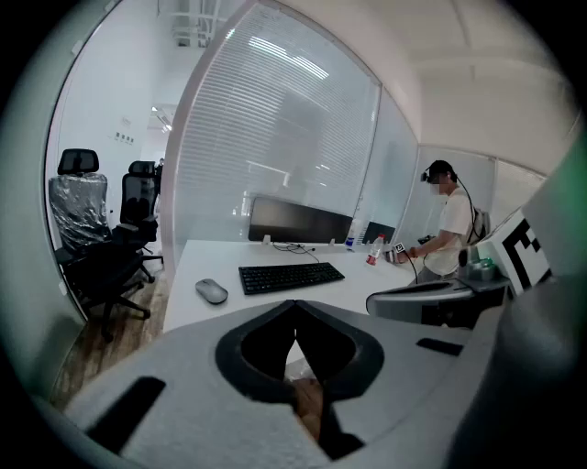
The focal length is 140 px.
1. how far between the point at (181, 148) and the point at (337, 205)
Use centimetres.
100.6 cm
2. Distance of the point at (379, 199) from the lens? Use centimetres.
126.3 cm
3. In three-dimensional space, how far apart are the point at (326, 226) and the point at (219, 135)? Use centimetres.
83.1 cm
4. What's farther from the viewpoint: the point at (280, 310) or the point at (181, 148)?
the point at (181, 148)
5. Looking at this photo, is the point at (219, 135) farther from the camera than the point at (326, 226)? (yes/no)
no
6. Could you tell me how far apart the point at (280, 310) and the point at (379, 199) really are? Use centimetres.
152.2 cm
